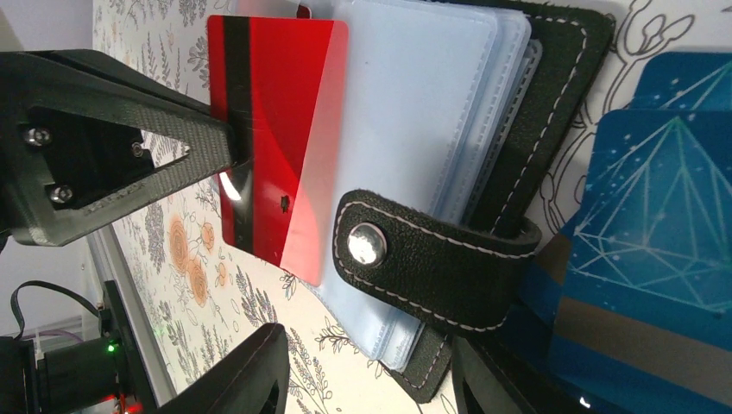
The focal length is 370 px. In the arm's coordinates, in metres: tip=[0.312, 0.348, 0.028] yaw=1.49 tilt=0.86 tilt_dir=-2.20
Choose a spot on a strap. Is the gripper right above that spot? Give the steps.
Strap: at (445, 273)
Going straight down, the gripper lands at: (400, 332)
Error right in the picture ≈ 0.025 m
Error up in the picture ≈ 0.023 m
Picture right, in the arm's axes = (cos(yaw), sin(yaw)) = (cos(1.49), sin(1.49)) = (0.081, 0.997)
Picture up, in the arm's axes = (-sin(yaw), cos(yaw)) = (-0.997, 0.081)
Move = error right × picture right + error up × picture up = 0.025 × (0.081, 0.997) + 0.023 × (-0.997, 0.081) = (-0.021, 0.027) m
Target = tip + move = (0.312, 0.348) + (-0.021, 0.027) = (0.291, 0.375) m
Length of the move = √((-0.021)² + 0.027²) = 0.034 m
Lined up (within 0.02 m)? 0.034 ≥ 0.02, so no
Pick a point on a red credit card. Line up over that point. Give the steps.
Red credit card: at (275, 56)
Going straight down, the gripper lands at: (400, 332)
Error right in the picture ≈ -0.039 m
Error up in the picture ≈ 0.082 m
Picture right, in the arm's axes = (cos(yaw), sin(yaw)) = (cos(1.49), sin(1.49)) = (0.081, 0.997)
Picture up, in the arm's axes = (-sin(yaw), cos(yaw)) = (-0.997, 0.081)
Move = error right × picture right + error up × picture up = -0.039 × (0.081, 0.997) + 0.082 × (-0.997, 0.081) = (-0.085, -0.032) m
Target = tip + move = (0.312, 0.348) + (-0.085, -0.032) = (0.227, 0.316) m
Length of the move = √((-0.085)² + (-0.032)²) = 0.091 m
Lined up to begin with (within 0.02 m)? 0.091 ≥ 0.02, so no
